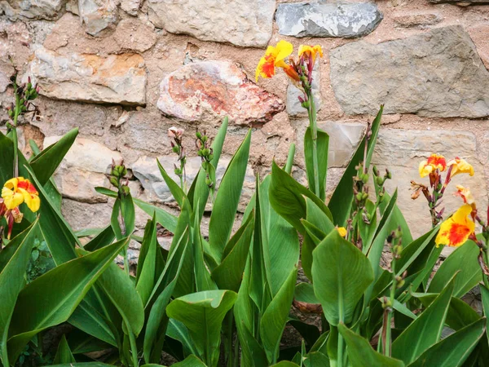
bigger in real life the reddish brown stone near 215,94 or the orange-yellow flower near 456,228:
reddish brown stone
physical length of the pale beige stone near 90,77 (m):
0.3
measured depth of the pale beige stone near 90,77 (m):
2.8
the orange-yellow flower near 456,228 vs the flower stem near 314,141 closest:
orange-yellow flower
